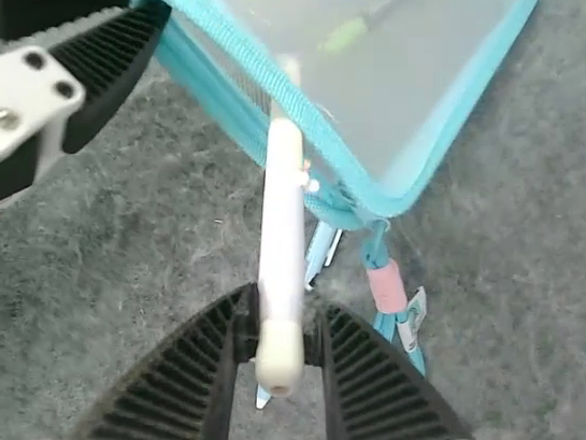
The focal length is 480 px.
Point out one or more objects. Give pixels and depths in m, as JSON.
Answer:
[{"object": "pouch", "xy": [423, 65], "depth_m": 0.243}, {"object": "white pen", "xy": [281, 215], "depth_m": 0.148}]

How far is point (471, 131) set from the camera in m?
0.29

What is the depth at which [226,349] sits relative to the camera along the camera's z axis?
10.8 cm

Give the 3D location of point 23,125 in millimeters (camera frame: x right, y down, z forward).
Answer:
(-72, -25, 134)

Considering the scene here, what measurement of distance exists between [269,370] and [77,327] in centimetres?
18.3

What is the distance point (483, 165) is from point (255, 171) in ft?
0.44

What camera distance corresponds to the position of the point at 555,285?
11.24 inches

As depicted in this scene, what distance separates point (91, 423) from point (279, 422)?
0.21 metres

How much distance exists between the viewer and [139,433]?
0.08 meters

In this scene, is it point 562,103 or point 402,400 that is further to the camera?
point 562,103

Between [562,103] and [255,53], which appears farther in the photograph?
[562,103]

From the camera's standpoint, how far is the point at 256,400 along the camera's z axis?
0.27 metres

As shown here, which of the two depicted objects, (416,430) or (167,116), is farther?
(167,116)

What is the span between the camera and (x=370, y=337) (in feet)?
0.37

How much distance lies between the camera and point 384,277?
0.767ft

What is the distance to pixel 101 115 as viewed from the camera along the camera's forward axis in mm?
155

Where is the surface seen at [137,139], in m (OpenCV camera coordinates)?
(-0.086, -0.044, 0.272)

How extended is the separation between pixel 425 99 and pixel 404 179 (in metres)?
0.05
